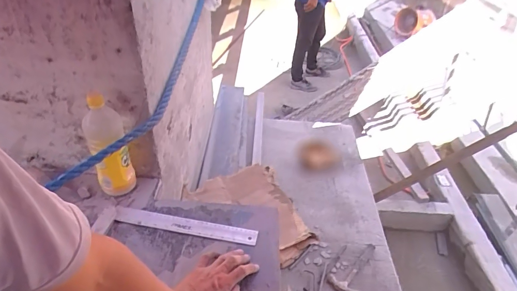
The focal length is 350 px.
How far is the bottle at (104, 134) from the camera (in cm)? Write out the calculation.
Edges: (91, 91), (123, 195)
Real span ≈ 24.3 cm
Span in pixels = √((123 − 91)² + (195 − 91)²) = 109 px
Depth = focal length × real span ÷ span in pixels = 350 × 24.3 ÷ 109 = 78.0 cm
